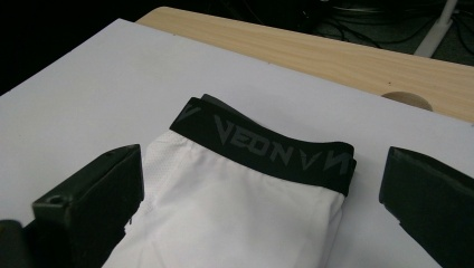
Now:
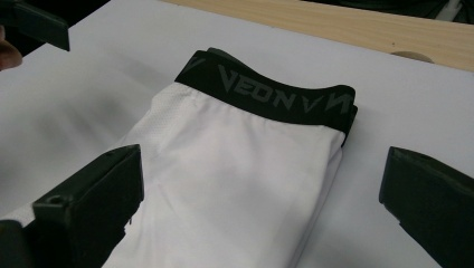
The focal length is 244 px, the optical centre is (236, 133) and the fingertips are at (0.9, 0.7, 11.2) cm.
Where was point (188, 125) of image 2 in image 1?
[183, 178]
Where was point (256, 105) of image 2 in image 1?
[253, 159]
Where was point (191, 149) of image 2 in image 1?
[187, 202]
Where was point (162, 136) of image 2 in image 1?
[157, 188]
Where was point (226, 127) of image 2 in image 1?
[222, 182]
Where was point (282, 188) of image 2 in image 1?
[281, 253]
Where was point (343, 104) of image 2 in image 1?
[342, 164]
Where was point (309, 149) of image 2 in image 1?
[308, 211]
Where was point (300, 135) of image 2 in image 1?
[298, 195]
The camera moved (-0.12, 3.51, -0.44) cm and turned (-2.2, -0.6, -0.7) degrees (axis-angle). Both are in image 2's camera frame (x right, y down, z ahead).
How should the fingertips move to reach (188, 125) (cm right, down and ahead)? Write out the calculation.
Same point in image 1: (183, 178)
Lens distortion: small
Corrected for the turn = (183, 178) rotated by (2.2, 0.6, 0.7) degrees = (186, 168)
Shift in y = 168 - 125 = 43 px
Pixels from centre = 168 - 133 = 35 px
Depth = (focal length × move down - pixels from centre × move ahead) / shift = (244 × 3.51 - 35 × (-0.44)) / 43 = (856.44 - (-15.4)) / 43 = 871.84 / 43 = 20.3 cm
Right of the camera = (x - centre x) × depth / focal length = (188 - 236) × 20.3 / 244 = -4.0 cm
Down from the camera = (y - centre y) × depth / focal length = (125 - 133) × 20.3 / 244 = -0.7 cm
From the fingertips = (right, down, depth) - fingertips = (-4.0, -0.7, 20.3) - (0.9, 0.7, 11.2) = (-4.9, -1.4, 9.1) cm
Is that point where the fingertips would close? no
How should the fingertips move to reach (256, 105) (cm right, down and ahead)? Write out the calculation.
Same point in image 1: (253, 159)
Lens distortion: small
Corrected for the turn = (253, 159) rotated by (2.2, 0.6, 0.7) degrees = (255, 150)
Shift in y = 150 - 105 = 45 px
Pixels from centre = 150 - 133 = 17 px
Depth = (focal length × move down - pixels from centre × move ahead) / shift = (244 × 3.51 - 17 × (-0.44)) / 45 = (856.44 - (-7.48)) / 45 = 863.92 / 45 = 19.2 cm
Right of the camera = (x - centre x) × depth / focal length = (256 - 236) × 19.2 / 244 = 1.6 cm
Down from the camera = (y - centre y) × depth / focal length = (105 - 133) × 19.2 / 244 = -2.2 cm
From the fingertips = (right, down, depth) - fingertips = (1.6, -2.2, 19.2) - (0.9, 0.7, 11.2) = (0.7, -2.9, 8.0) cm
Is that point where the fingertips would close? no
